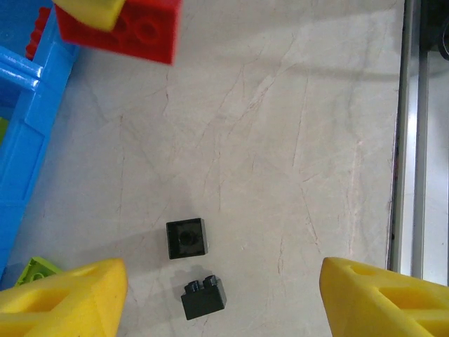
Which way, right or left, should you tell someone standing behind the camera and facing the same way to turn so the blue tray at x=31, y=86 is straight ahead? Answer: Left
If only the left half of the picture were kept, would the glossy red four-stud plastic brick at x=144, y=33 be cropped out? Answer: No
Would it be incorrect to say the matte black cube at x=186, y=234 sits farther from the lens than the glossy red four-stud plastic brick at x=144, y=33? Answer: No
If the image were mirrored left-to-right, which side would the matte black cube at x=186, y=234 be on relative to the green lego at x=39, y=268, left or right? Answer: Left
If paint floods the photo upward from the bottom, does the glossy red four-stud plastic brick at x=144, y=33 stay clear of it longer than the green lego at x=39, y=268? Answer: Yes
A speaker who always confuses left and right asks for 'the right one' of the green lego at x=39, y=268 and the matte black cube at x=186, y=234 in this picture. Which do they actually want, the green lego at x=39, y=268 or the matte black cube at x=186, y=234? Answer: The green lego
